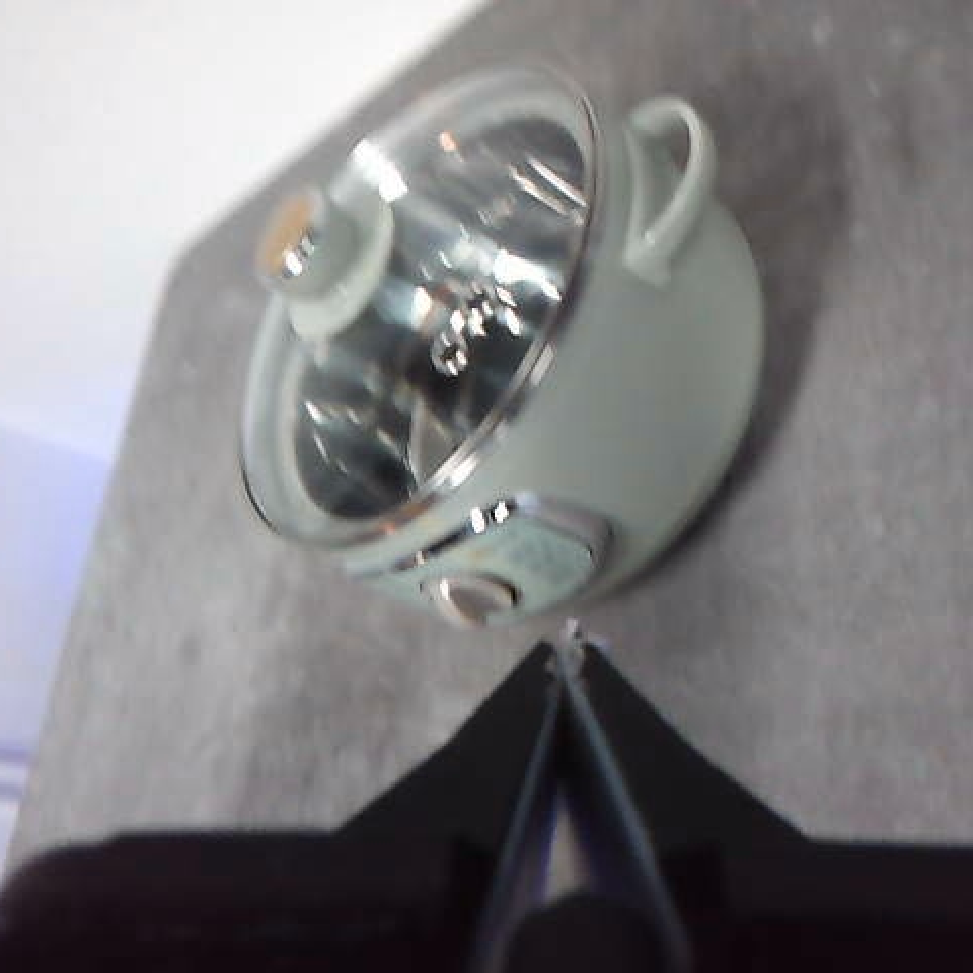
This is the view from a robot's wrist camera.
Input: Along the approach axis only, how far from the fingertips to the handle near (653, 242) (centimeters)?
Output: 24.0 centimeters forward.
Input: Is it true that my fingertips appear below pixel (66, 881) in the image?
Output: No.
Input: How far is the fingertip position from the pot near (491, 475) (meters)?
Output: Distance is 0.224 meters.
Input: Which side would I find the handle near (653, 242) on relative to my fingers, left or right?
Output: That's right.
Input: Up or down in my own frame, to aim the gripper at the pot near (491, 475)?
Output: To aim directly at the pot near (491, 475), the end effector must shift, in its own frame, down.
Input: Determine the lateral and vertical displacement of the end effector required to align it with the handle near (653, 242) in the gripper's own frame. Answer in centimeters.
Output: The gripper should go 2.9 centimeters right and 3.3 centimeters up.
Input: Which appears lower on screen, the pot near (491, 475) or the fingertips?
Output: The fingertips are lower in the image.
